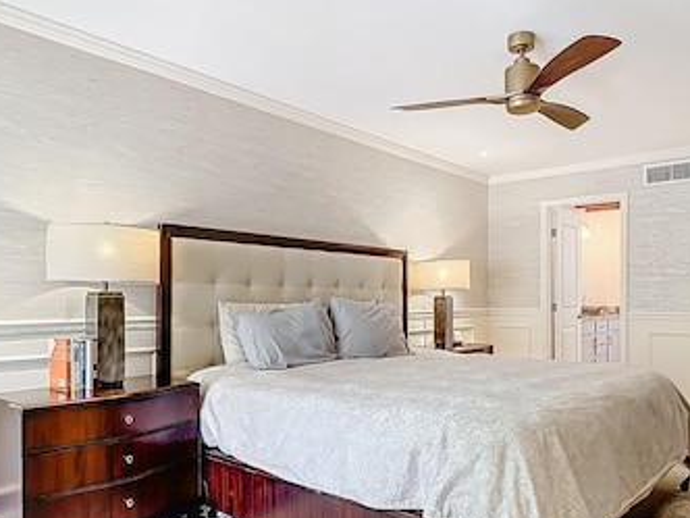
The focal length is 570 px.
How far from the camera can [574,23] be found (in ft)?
9.25

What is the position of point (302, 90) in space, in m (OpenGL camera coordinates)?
(-0.25, 1.08, -3.93)

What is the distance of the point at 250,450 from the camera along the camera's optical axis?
2.66 metres

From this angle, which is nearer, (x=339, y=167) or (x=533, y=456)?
(x=533, y=456)

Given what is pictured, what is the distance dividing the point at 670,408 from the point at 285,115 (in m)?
3.15

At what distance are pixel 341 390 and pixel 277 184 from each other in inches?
81.8

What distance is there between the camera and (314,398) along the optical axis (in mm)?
2476

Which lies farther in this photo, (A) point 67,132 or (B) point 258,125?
(B) point 258,125

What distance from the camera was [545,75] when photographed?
2.83 m

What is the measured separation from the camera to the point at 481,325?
6205 mm

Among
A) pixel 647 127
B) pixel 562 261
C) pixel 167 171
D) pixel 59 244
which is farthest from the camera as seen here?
pixel 562 261

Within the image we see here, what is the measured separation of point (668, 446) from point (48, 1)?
3.64 m

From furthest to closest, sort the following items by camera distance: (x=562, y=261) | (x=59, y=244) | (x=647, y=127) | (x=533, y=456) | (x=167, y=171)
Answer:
(x=562, y=261) > (x=647, y=127) > (x=167, y=171) > (x=59, y=244) > (x=533, y=456)

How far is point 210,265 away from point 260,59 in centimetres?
124

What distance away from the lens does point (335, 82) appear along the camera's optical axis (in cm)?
375

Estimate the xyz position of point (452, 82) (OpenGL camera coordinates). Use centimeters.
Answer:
(69, 109, -364)

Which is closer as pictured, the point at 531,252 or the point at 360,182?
the point at 360,182

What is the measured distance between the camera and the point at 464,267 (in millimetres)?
4961

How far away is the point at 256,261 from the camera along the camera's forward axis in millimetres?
3905

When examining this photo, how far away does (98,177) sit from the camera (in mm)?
3300

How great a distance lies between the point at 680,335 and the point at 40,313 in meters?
4.93

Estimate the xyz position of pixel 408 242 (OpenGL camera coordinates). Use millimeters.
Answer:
(606, 136, -5280)

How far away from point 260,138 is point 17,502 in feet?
8.62
